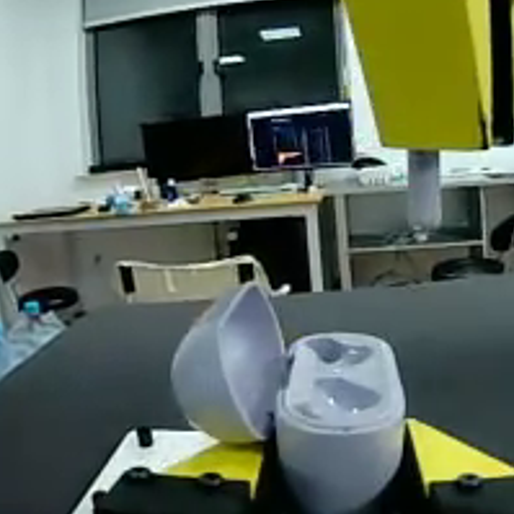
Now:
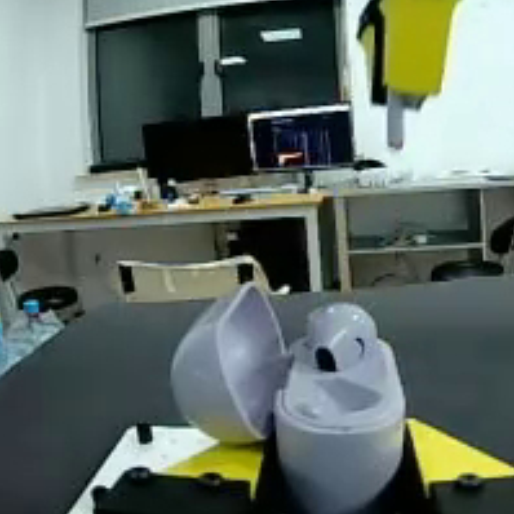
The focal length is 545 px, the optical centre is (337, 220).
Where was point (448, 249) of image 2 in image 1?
[448, 246]
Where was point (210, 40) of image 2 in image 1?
[209, 39]
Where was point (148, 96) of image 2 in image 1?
[147, 96]
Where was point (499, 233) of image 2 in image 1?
[500, 231]
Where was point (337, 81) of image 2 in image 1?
[335, 80]
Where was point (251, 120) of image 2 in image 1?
[250, 119]
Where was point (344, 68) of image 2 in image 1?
[343, 66]
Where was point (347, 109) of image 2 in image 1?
[346, 108]
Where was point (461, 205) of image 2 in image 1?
[461, 202]
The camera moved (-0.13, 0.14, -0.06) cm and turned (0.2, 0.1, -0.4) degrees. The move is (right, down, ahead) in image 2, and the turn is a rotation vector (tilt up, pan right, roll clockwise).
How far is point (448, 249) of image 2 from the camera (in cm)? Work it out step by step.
Same point in image 1: (448, 246)
Lens distortion: small
Without the rotation = (448, 246) rotated by (-0.2, -0.1, 0.4) degrees = (447, 249)
Parallax in x = 447 − 448 = -1 px, too small to triangulate
Depth ≈ 245.6 cm
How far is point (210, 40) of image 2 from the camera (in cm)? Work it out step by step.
Same point in image 1: (209, 39)
Lens distortion: too large to triangulate
Depth ≈ 305.5 cm
